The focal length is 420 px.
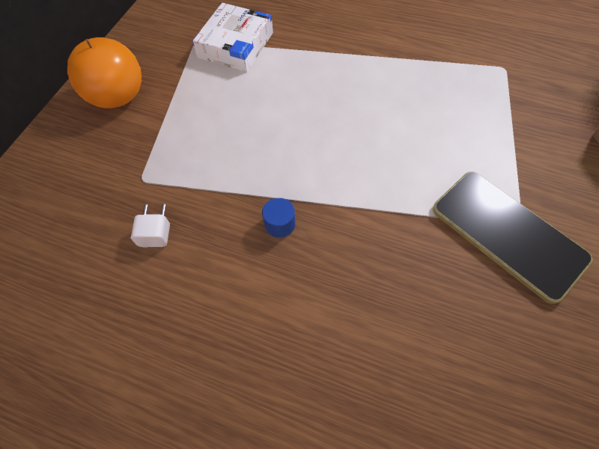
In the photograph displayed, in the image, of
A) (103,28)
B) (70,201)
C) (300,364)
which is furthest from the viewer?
(103,28)

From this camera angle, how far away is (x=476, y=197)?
0.434m

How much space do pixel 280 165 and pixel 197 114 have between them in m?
0.130

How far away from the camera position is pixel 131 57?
0.486m

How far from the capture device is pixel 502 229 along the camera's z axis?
0.416 meters

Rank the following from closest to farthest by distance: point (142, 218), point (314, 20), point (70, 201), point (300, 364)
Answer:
point (300, 364) → point (142, 218) → point (70, 201) → point (314, 20)

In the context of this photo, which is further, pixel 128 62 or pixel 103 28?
pixel 103 28

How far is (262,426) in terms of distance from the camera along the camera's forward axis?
13.74 inches

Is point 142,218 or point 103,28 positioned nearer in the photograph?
point 142,218

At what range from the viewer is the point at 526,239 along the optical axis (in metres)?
0.410

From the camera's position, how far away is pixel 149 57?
562 mm

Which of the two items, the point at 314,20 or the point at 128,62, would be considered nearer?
the point at 128,62

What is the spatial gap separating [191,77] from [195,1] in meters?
0.160

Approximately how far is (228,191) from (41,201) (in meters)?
0.207

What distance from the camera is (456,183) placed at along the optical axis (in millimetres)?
443

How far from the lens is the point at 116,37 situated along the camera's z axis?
1.912ft

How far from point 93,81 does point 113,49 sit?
0.044 metres

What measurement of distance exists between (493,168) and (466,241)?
0.323 feet

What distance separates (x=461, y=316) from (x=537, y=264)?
0.091 metres

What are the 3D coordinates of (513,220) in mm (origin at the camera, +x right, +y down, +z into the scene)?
(216, -4, 421)

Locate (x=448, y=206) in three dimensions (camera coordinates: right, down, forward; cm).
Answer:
(15.4, -1.8, 43.0)

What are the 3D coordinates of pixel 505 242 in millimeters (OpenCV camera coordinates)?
(203, 18, 409)

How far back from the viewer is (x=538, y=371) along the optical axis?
14.30 inches
